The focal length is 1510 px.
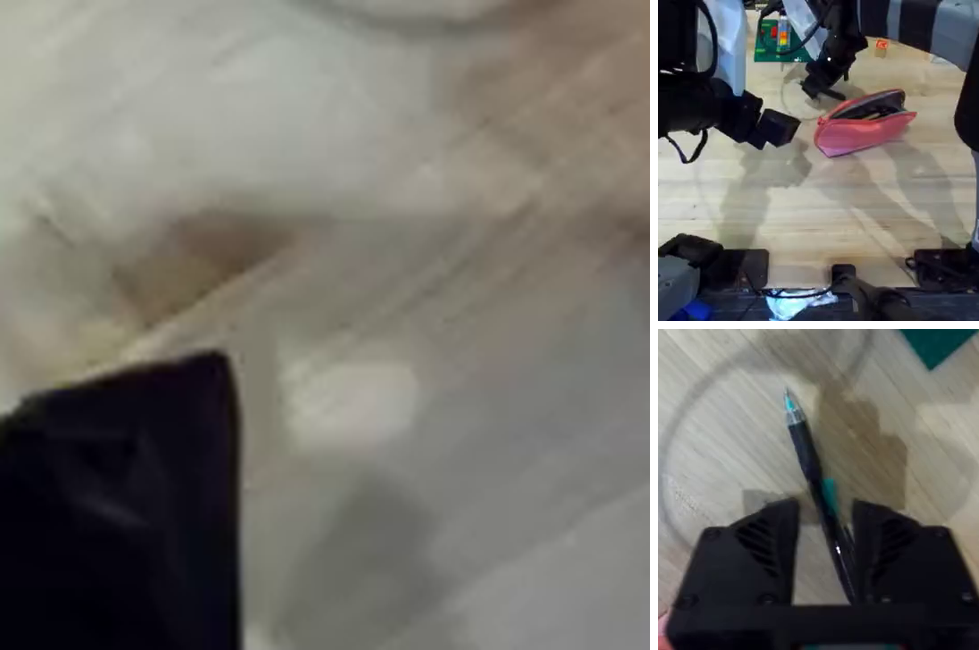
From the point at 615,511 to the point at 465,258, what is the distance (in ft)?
0.23

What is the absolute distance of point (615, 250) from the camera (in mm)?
363

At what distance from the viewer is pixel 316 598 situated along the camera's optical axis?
0.36 meters

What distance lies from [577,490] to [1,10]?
0.18 m

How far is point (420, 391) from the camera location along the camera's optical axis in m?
0.36

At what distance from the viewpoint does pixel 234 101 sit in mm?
363

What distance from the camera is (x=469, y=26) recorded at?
364mm

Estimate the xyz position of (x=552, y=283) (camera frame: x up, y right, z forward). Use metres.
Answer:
(0.010, 0.054, 0.362)

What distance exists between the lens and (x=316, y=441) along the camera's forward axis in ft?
1.18

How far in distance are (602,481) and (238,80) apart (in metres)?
0.13

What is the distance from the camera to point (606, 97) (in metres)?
0.36

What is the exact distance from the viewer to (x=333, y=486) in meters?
0.36

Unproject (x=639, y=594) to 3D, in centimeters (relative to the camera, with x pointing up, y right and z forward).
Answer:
(-6.3, 7.3, 36.0)

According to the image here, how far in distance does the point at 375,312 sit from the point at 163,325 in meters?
0.05

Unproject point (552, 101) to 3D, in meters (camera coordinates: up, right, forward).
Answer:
(0.054, 0.054, 0.364)

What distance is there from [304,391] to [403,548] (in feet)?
0.14

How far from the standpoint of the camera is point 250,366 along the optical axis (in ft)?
1.18

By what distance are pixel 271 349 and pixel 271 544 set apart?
0.05m
